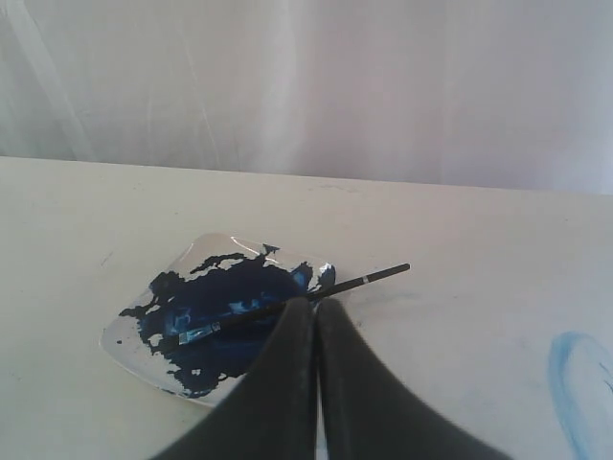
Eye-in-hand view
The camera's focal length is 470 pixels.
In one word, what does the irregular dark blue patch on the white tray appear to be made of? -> Paint
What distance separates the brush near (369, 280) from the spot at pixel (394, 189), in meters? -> 0.255 meters
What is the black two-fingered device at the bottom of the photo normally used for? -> Grasping objects
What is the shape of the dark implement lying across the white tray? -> It is long, thin and straight.
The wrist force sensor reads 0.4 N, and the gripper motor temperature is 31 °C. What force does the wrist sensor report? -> 0.4 N
